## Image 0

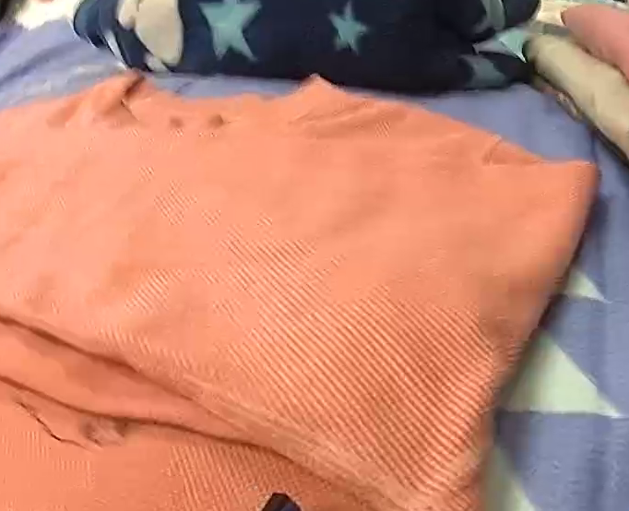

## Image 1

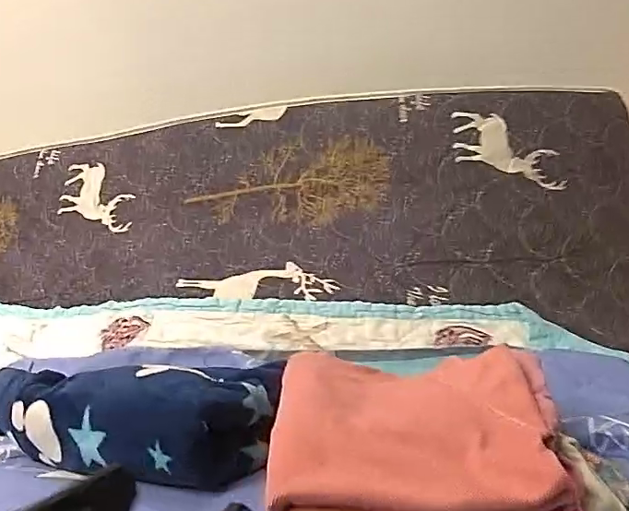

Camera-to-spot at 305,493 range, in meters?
0.301

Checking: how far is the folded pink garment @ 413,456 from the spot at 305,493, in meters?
0.079

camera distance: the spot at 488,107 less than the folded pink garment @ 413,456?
no

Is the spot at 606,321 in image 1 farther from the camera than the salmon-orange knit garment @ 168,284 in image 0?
yes

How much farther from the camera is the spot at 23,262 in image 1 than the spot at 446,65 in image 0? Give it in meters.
0.968

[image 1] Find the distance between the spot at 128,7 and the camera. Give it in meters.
1.428

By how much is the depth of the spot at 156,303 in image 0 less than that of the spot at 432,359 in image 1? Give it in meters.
0.636

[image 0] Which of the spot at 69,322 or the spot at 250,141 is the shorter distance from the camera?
spot at 69,322

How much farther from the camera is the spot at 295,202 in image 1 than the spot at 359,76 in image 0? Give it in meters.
0.901

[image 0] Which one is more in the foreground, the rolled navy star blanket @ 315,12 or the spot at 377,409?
spot at 377,409

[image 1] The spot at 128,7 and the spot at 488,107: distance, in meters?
1.008

